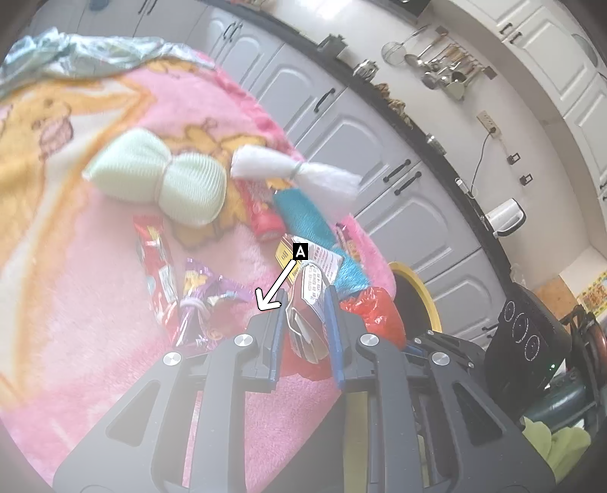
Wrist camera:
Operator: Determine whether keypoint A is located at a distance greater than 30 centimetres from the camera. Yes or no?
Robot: No.
